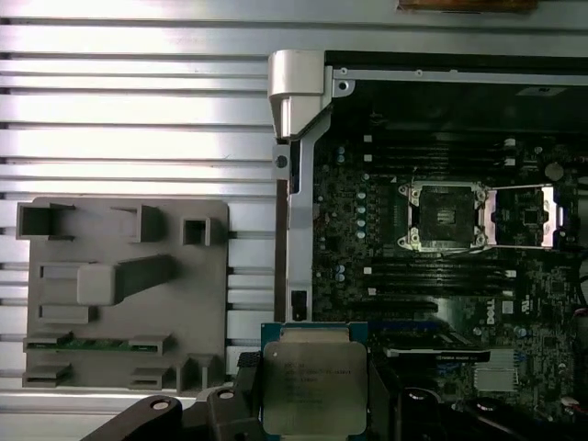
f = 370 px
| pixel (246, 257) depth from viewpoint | 41 centimeters |
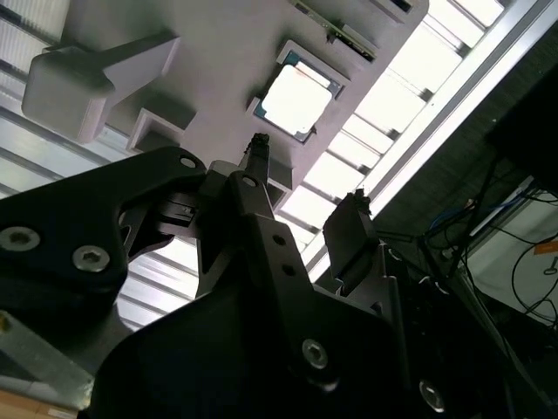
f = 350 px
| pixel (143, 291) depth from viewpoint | 40 centimeters |
